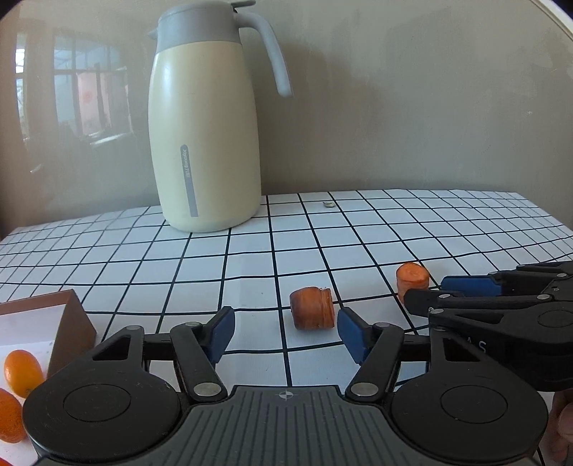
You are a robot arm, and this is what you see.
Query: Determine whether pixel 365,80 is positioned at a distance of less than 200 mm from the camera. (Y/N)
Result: N.
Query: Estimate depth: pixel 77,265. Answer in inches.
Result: I'd say 9.9 in.
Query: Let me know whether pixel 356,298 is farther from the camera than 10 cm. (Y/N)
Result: Y.
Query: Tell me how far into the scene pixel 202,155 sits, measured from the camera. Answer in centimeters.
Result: About 25.5 cm from the camera.
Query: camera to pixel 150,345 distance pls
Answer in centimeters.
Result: About 8.2 cm from the camera.
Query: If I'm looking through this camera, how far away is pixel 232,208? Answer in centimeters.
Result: 30.1 cm from the camera.
